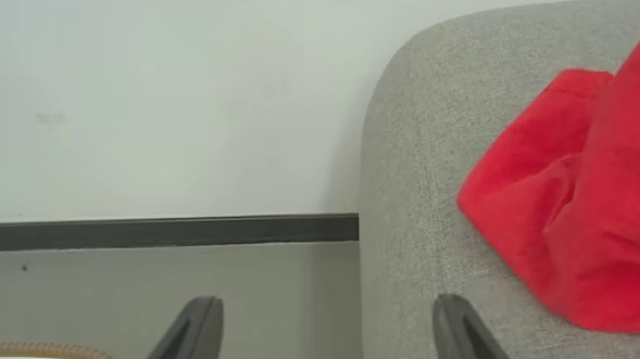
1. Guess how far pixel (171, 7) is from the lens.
56.5 cm
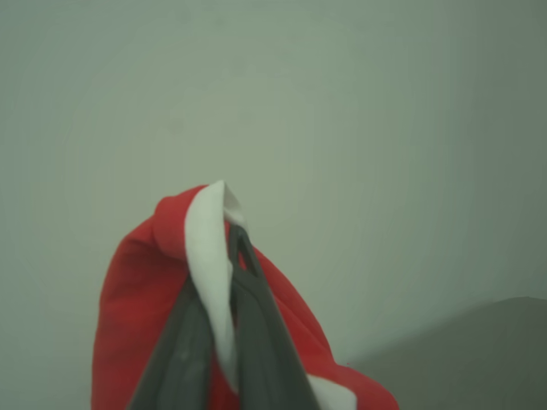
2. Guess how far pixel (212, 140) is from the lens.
39.1 cm
